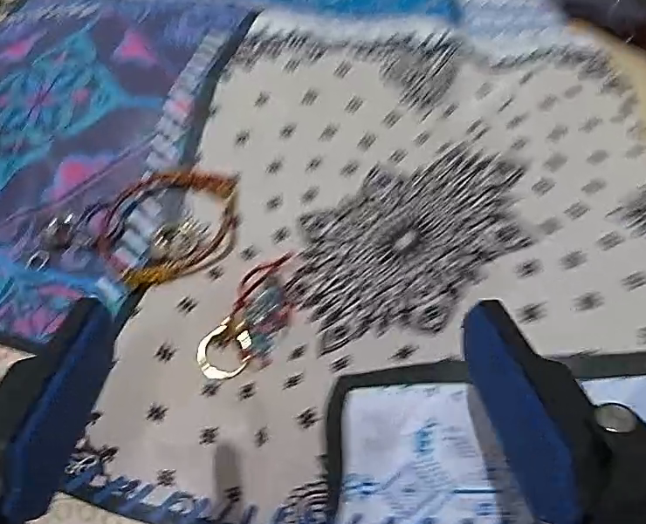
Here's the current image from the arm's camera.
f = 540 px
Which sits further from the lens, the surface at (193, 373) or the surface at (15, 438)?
The surface at (193, 373).
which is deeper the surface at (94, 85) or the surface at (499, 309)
The surface at (94, 85).
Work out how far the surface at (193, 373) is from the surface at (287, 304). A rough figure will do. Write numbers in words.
Four centimetres.
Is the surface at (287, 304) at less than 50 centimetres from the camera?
Yep.
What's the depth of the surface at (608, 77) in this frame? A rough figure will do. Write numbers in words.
Twenty-three centimetres.
